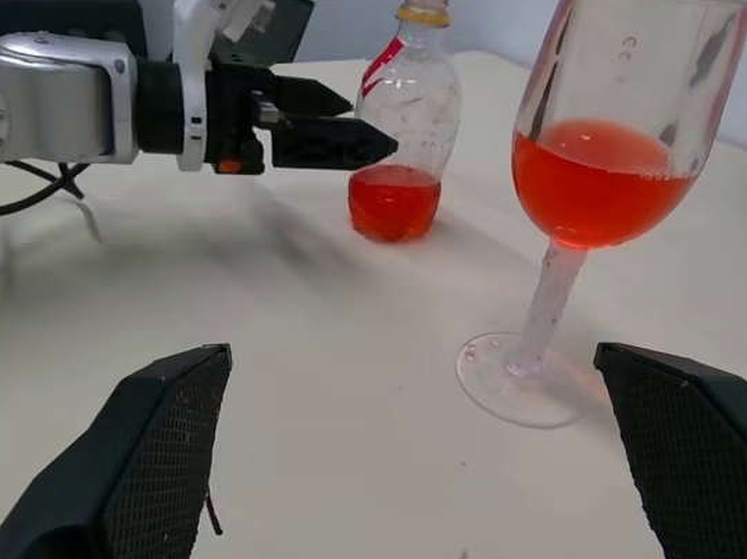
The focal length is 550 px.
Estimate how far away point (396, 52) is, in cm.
32.7
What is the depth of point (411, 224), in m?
0.371
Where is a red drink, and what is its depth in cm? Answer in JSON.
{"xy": [597, 183], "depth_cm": 18.9}
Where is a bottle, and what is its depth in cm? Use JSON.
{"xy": [410, 92], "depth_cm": 32.3}
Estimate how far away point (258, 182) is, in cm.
44.4
